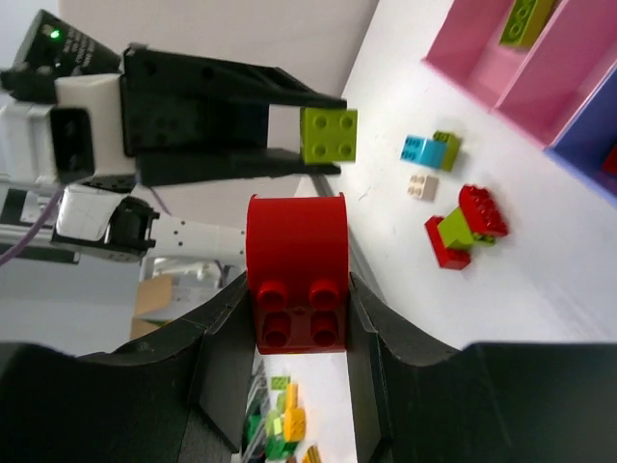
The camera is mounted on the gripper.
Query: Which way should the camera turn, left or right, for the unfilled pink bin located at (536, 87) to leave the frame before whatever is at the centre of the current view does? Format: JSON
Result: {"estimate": "left"}
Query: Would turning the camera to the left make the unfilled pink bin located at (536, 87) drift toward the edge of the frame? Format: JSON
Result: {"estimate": "yes"}
